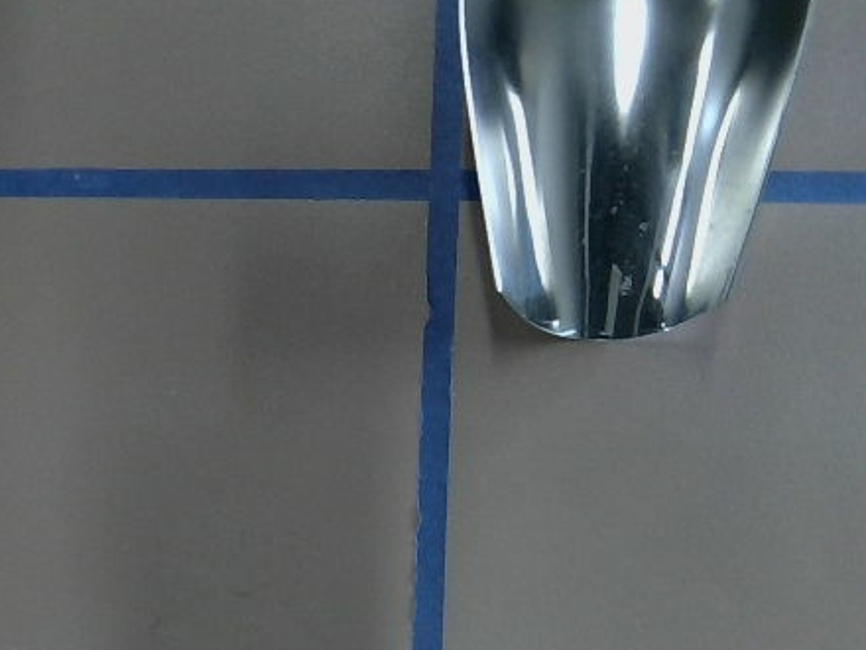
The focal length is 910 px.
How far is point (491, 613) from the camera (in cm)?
29.9
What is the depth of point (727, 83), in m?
0.264
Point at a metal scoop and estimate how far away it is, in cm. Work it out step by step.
Pixel: (630, 113)
Edges: (471, 131), (778, 131)
Span in the image = 778 - 471 = 307 px
Actual span: about 8.9 cm
Distance from the camera = focal length * actual span / span in the image = 910 * 8.9 / 307 = 26.4 cm
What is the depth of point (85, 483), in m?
0.315
